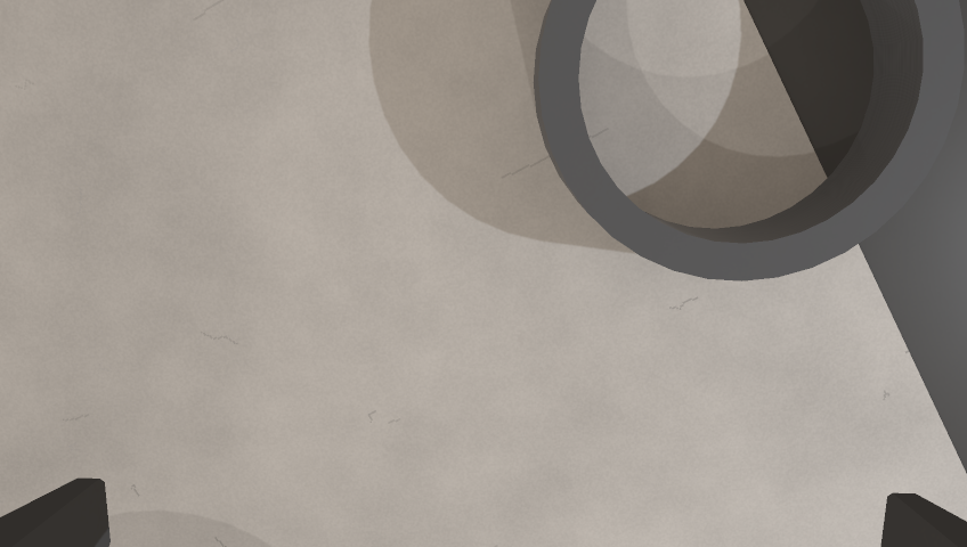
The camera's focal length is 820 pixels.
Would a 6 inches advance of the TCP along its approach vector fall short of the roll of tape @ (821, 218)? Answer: nope
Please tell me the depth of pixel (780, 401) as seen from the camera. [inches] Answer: 9
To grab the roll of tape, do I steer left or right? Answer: right
